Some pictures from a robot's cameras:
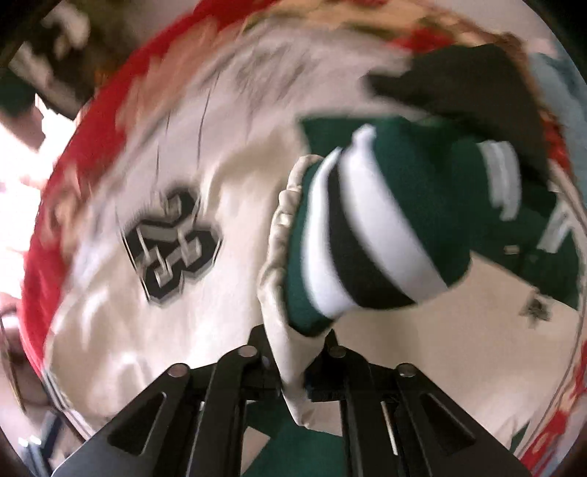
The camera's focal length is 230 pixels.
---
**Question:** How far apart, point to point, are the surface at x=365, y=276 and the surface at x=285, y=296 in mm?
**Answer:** 30mm

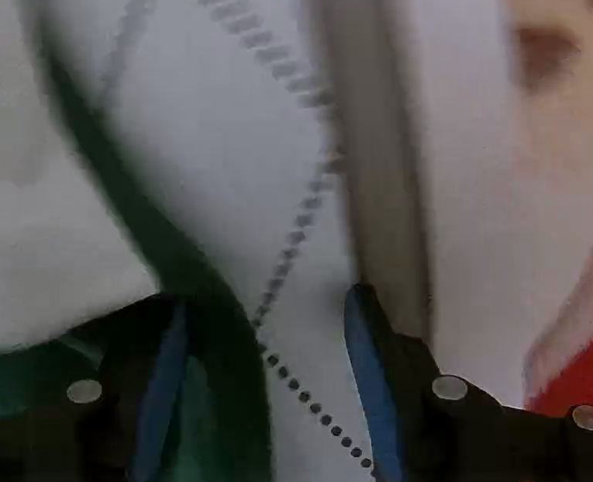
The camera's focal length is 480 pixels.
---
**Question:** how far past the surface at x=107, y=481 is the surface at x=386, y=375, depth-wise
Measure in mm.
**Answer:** 21mm

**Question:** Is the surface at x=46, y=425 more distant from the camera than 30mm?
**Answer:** yes

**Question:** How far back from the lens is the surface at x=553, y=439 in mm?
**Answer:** 66mm

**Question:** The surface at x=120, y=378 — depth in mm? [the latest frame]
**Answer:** 78mm

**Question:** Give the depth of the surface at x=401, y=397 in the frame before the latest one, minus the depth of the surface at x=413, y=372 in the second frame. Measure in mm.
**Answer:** -34mm

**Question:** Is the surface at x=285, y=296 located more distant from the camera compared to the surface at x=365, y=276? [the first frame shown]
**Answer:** yes

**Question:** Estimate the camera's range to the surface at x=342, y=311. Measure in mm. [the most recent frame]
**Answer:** 106mm

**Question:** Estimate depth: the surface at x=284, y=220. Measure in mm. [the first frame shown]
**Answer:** 79mm

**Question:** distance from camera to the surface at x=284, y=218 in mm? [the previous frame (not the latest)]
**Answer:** 79mm

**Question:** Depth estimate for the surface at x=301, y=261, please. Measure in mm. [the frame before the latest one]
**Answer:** 61mm

